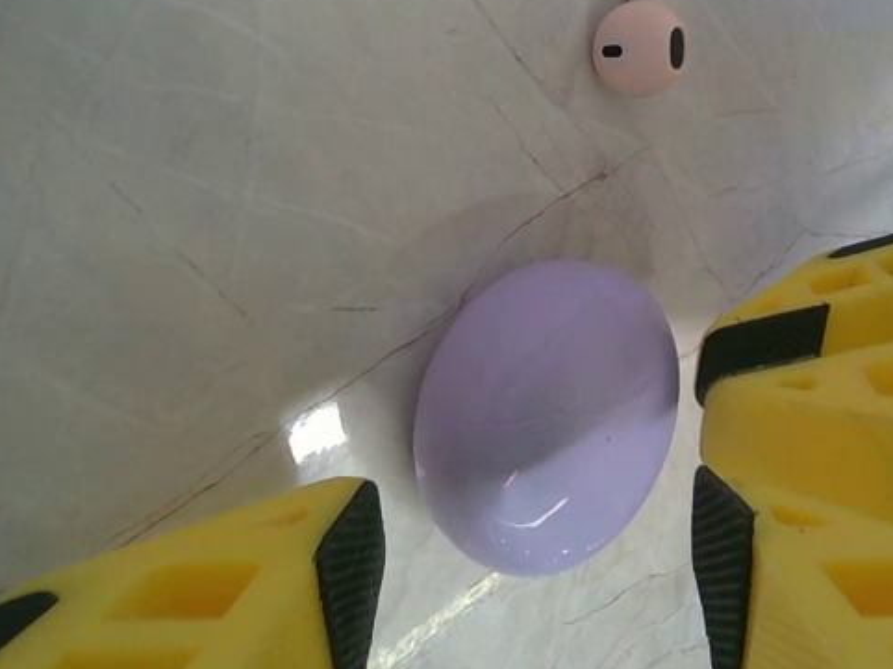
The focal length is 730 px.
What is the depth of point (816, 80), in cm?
18.1
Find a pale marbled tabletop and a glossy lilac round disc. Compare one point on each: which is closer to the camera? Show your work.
Pale marbled tabletop: pixel (176, 73), depth ≈ 8.0 cm
Glossy lilac round disc: pixel (545, 416), depth ≈ 10.3 cm
Comparison: 8.0 < 10.3
Answer: pale marbled tabletop
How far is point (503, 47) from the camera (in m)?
0.11
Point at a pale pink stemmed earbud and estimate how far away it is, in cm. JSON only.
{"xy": [641, 37], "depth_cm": 11.6}
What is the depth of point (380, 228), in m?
0.10
